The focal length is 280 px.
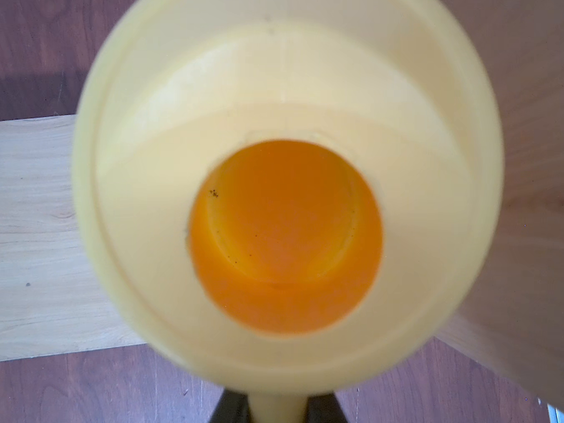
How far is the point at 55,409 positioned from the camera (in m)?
0.256

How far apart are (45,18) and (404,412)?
1.674 feet

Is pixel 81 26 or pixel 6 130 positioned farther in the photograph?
pixel 81 26

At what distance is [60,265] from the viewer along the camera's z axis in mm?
186

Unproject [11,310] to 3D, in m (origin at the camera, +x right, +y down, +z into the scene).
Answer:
(-0.179, 0.062, 0.183)

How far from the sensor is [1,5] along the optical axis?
0.285 meters

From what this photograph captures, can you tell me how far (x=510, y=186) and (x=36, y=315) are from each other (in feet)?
0.866

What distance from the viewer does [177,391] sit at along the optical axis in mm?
261

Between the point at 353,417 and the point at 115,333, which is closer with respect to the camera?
the point at 115,333

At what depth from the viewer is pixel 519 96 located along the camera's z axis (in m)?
0.086

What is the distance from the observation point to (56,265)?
18.6cm

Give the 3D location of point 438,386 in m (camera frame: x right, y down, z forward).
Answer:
(0.152, 0.159, 0.272)

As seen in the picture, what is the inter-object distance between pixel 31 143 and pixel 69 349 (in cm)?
13.3

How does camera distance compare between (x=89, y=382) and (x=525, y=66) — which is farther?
(x=89, y=382)

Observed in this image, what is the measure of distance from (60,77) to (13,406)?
29.6 cm

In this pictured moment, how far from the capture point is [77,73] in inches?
11.04

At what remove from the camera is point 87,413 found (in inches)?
10.12
